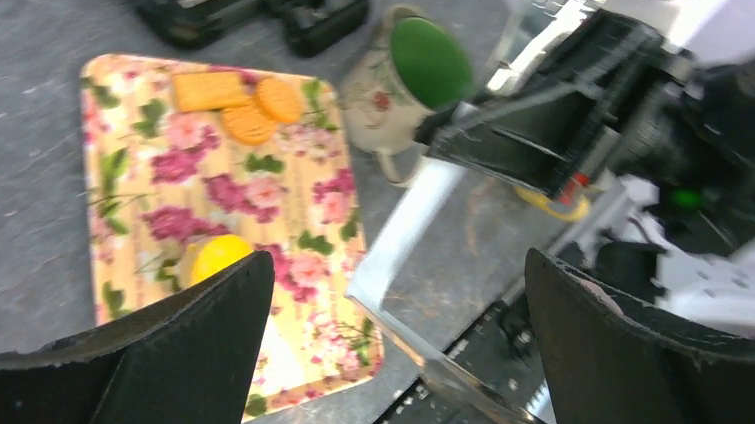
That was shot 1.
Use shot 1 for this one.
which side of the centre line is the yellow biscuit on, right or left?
Left.
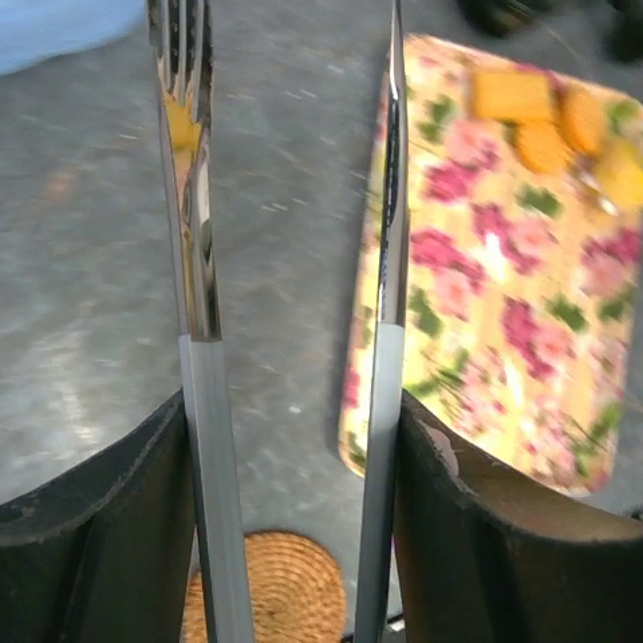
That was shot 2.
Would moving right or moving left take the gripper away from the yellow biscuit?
Left.
